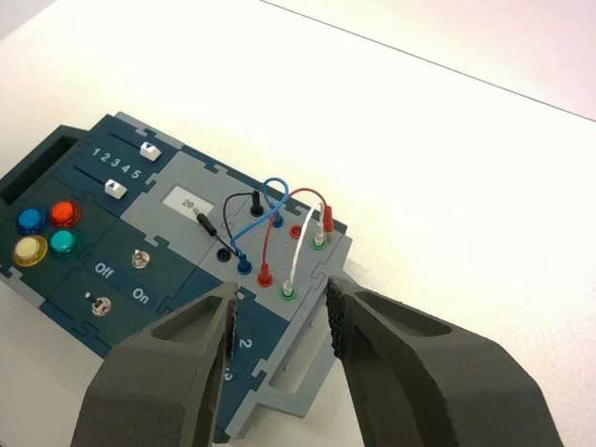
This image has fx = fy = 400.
| estimated depth of the red button at (62,212) (centimeters) | 37.1 |
| distance the red button at (62,212) to the spot at (538,67) (centimeters) | 64.0 |
| the spot at (446,273) depth value (centimeters) | 46.0 |
| the spot at (189,390) z distance from camera (centimeters) | 6.9 |
| depth of the spot at (308,179) (centimeters) | 51.4 |
| the spot at (538,67) vs the spot at (576,398) depth delta (centimeters) | 17.9 |
